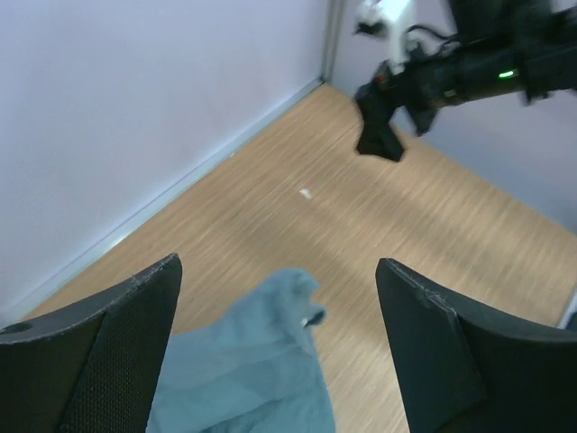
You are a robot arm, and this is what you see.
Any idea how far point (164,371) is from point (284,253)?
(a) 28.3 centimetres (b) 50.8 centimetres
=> (a) 28.3 centimetres
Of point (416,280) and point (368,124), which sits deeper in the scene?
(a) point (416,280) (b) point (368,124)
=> (b) point (368,124)
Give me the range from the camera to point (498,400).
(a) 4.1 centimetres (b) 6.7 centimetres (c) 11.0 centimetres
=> (b) 6.7 centimetres
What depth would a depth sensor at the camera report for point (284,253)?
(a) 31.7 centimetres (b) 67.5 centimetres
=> (b) 67.5 centimetres
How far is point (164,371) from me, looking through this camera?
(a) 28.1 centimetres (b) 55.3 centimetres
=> (b) 55.3 centimetres
